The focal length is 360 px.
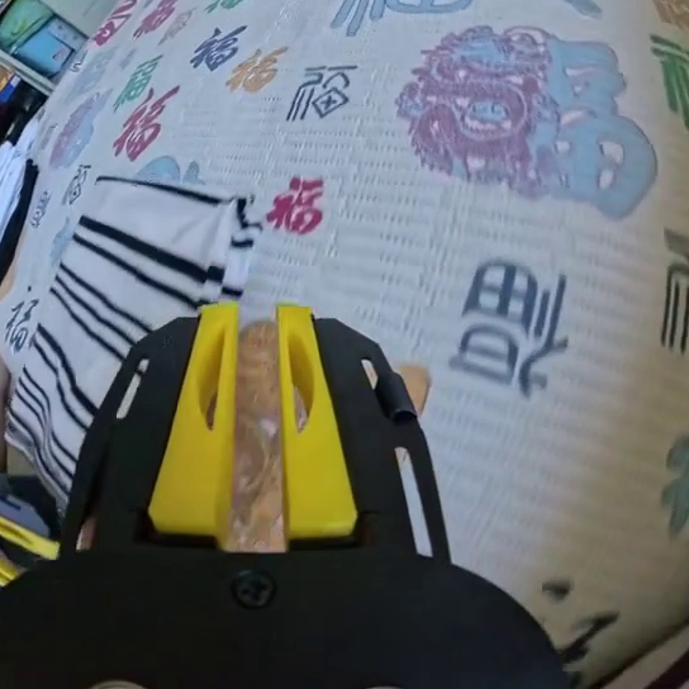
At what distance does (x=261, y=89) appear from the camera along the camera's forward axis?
0.930 feet

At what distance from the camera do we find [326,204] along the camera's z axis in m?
0.242

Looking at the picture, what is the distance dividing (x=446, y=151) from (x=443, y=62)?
3.57 inches

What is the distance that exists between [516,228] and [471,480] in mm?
146

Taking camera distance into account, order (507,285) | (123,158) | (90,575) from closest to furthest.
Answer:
(90,575) < (507,285) < (123,158)

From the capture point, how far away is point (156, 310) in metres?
0.269

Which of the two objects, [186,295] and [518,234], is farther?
[186,295]

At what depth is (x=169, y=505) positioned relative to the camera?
0.058 meters

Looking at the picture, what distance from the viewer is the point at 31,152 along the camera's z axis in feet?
1.693

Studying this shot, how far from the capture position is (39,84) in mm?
1315

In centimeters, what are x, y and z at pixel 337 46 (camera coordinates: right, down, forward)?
(0.9, -27.4, 26.3)

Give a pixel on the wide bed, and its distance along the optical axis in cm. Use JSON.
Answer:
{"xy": [536, 229], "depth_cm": 19.6}

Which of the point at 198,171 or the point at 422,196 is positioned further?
the point at 198,171

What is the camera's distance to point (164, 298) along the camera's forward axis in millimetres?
268

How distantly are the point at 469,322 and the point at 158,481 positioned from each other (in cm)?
18.2

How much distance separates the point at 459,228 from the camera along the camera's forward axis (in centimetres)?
21.0

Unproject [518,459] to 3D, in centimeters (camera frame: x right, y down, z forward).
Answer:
(9.8, 6.3, 18.4)

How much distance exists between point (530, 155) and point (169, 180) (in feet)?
1.039
